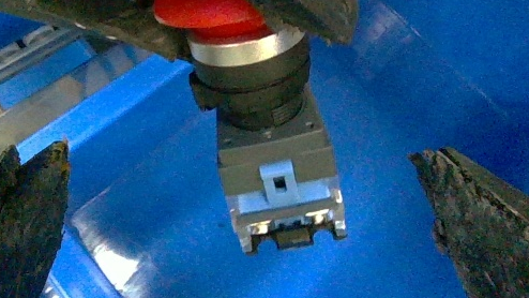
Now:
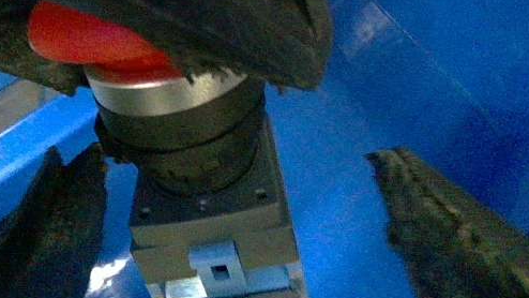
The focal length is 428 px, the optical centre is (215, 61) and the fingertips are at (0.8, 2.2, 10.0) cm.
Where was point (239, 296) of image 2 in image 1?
[292, 206]
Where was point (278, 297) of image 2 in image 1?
[321, 205]
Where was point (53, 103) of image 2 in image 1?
[110, 87]
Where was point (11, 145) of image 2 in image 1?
[79, 117]
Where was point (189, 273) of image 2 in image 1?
[257, 187]
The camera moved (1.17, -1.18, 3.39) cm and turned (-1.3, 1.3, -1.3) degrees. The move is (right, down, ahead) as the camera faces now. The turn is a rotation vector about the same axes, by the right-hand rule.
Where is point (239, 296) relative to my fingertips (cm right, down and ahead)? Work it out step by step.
Same point in image 1: (292, 206)
Lens distortion: small
Corrected for the turn = (292, 206) rotated by (1.3, -1.3, 1.3) degrees = (278, 196)
Shift in y = 196 - 296 = -100 px
Pixels from centre = 196 - 61 = 135 px
Depth = (focal length * move down - pixels from centre * move ahead) / shift = (428 * (-1.18) - 135 * 3.39) / (-100) = (-505.04 - 457.65) / (-100) = -962.69 / (-100) = 9.6 cm
Right of the camera = (x - centre x) * depth / focal length = (239 - 215) * 9.6 / 428 = 0.5 cm
Down from the camera = (y - centre y) * depth / focal length = (296 - 61) * 9.6 / 428 = 5.3 cm
Offset = (right, down, depth) - fingertips = (0.5, 5.3, 9.6) - (0.8, 2.2, 10.0) = (-0.3, 3.1, -0.4) cm
Between the fingers? no
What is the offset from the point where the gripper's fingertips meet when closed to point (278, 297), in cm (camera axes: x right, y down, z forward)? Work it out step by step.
Same point in image 1: (321, 205)
Lens distortion: small
Corrected for the turn = (321, 205) rotated by (1.3, -1.3, 1.3) degrees = (307, 196)
Shift in y = 196 - 297 = -101 px
Pixels from centre = 196 - 61 = 135 px
Depth = (focal length * move down - pixels from centre * move ahead) / shift = (428 * (-1.18) - 135 * 3.39) / (-101) = (-505.04 - 457.65) / (-101) = -962.69 / (-101) = 9.5 cm
Right of the camera = (x - centre x) * depth / focal length = (278 - 215) * 9.5 / 428 = 1.4 cm
Down from the camera = (y - centre y) * depth / focal length = (297 - 61) * 9.5 / 428 = 5.2 cm
Offset = (right, down, depth) - fingertips = (1.4, 5.2, 9.5) - (0.8, 2.2, 10.0) = (0.6, 3.0, -0.5) cm
Between the fingers? no
